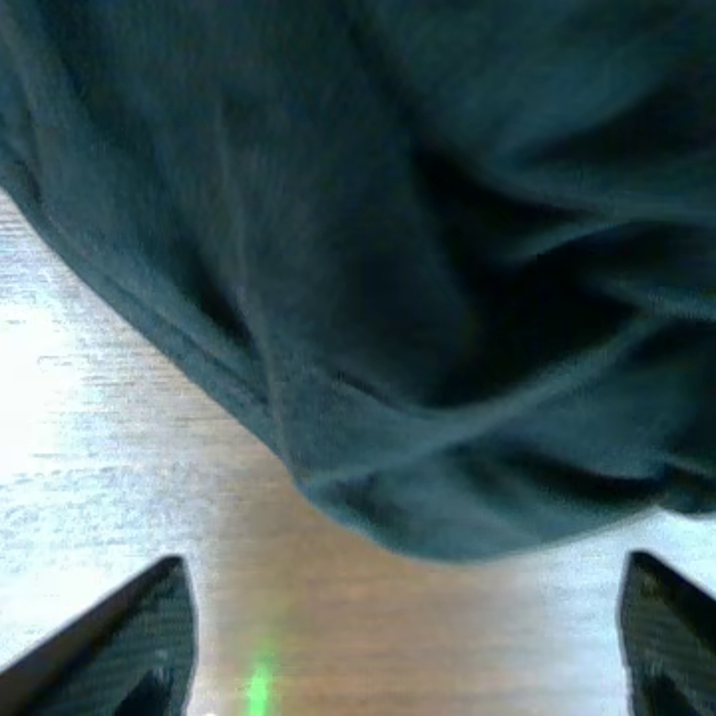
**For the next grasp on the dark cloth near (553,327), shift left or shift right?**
right

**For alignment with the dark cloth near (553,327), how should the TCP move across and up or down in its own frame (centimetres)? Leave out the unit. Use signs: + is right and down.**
[2.7, -2.6]

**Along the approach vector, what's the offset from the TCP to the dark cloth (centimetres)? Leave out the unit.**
3.7

